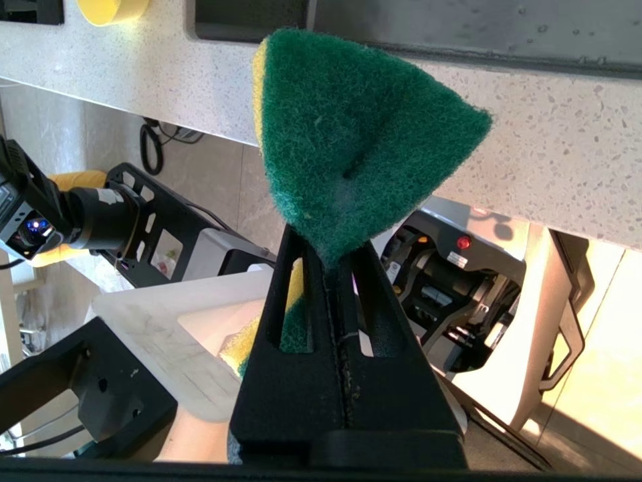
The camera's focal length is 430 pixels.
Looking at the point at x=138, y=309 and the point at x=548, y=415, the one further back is the point at x=548, y=415.
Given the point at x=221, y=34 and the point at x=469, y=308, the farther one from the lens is the point at x=469, y=308.
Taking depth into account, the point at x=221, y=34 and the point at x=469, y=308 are 32.6 inches apart.
